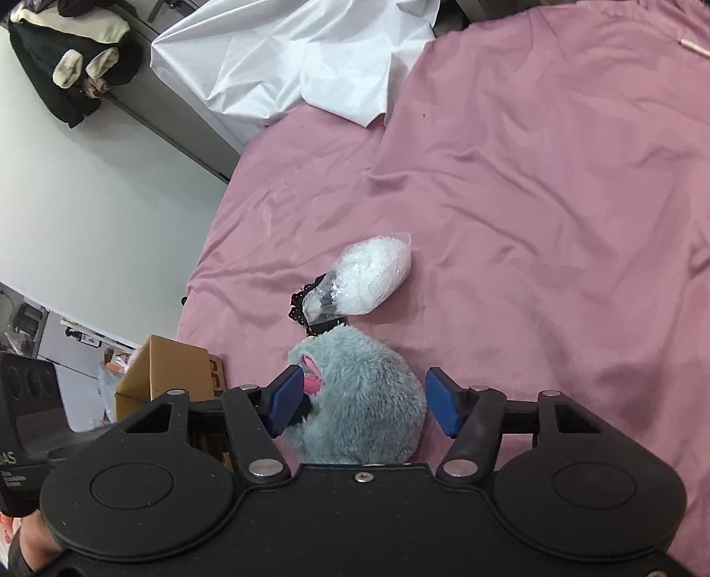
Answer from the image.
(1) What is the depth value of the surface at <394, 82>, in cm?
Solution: 34.5 cm or so.
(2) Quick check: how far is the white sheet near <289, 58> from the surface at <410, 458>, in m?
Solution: Somewhere around 0.713 m.
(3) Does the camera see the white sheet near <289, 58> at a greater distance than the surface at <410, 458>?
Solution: Yes
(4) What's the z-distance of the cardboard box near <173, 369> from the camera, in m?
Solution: The camera is 0.301 m from the cardboard box near <173, 369>.
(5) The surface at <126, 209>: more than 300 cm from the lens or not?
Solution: No
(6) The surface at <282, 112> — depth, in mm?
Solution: Maybe 537 mm.
